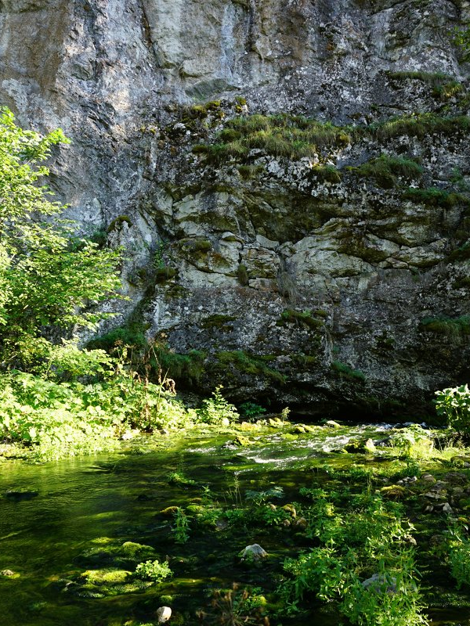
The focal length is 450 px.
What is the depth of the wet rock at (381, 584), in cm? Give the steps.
Endpoints: (361, 583), (397, 586)
Physical size ≈ 23.3 cm
Size in pixels = √((397 - 361)² + (586 - 583)²) = 36 px
Distance = focal length · physical size / size in pixels = 450 · 23.3 / 36 = 291.2 cm
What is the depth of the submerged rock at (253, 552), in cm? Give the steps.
Endpoints: (238, 556), (267, 553)
Physical size ≈ 25.2 cm
Size in pixels = √((267 - 238)² + (556 - 553)²) = 29 px
Distance = focal length · physical size / size in pixels = 450 · 25.2 / 29 = 391.0 cm
